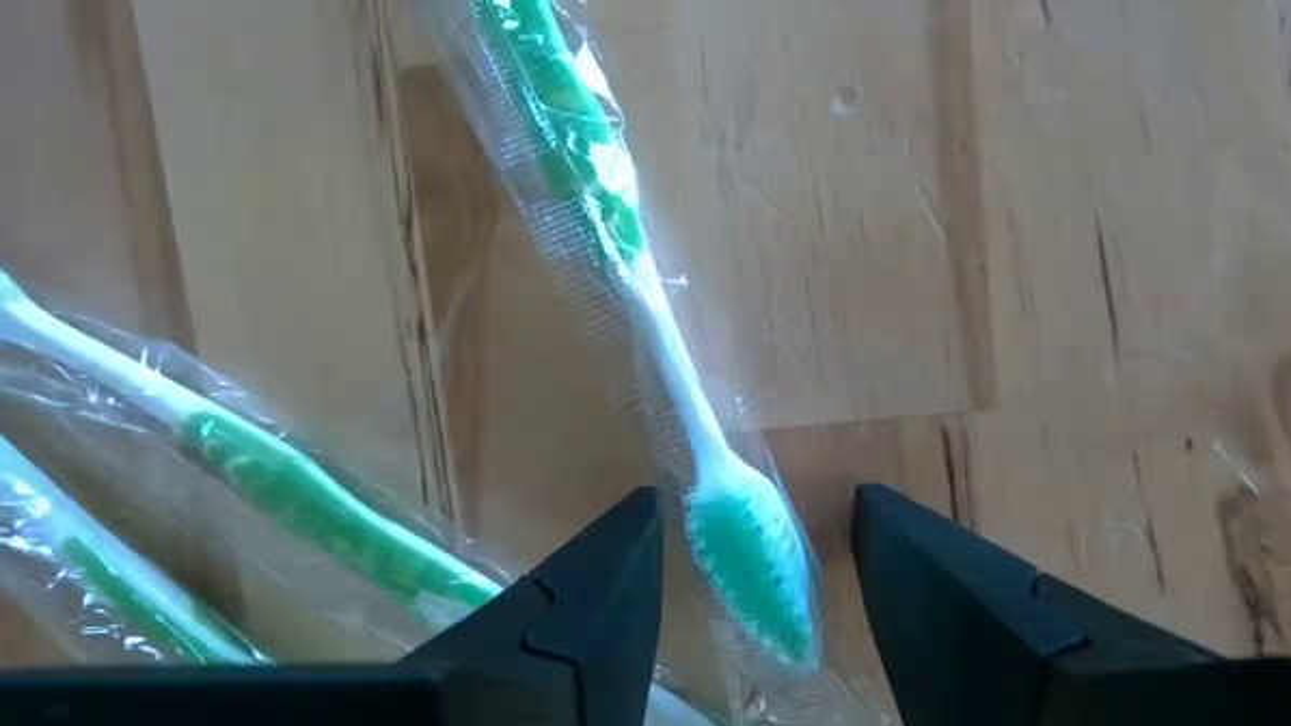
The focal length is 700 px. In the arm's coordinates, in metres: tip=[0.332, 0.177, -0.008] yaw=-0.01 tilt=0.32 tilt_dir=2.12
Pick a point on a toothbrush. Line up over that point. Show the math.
Toothbrush: pixel (745, 539)
Where the gripper would land: (773, 506)
Gap right in the picture ≈ -0.003 m
Gap up in the picture ≈ -0.001 m
Picture right, in the arm's axes = (cos(yaw), sin(yaw)) = (cos(-0.01), sin(-0.01)) = (1.000, -0.010)
Picture up, in the arm's axes = (-sin(yaw), cos(yaw)) = (0.010, 1.000)
Move = gap right × picture right + gap up × picture up = -0.003 × (1.000, -0.010) + (-0.001) × (0.010, 1.000) = (-0.003, -0.001) m
Goal = tip + move = (0.332, 0.177) + (-0.003, -0.001) = (0.329, 0.176) m
Length of the move = √((-0.003)² + (-0.001)²) = 0.003 m
Lined up to begin with (within 0.02 m)? 0.003 < 0.02, so yes
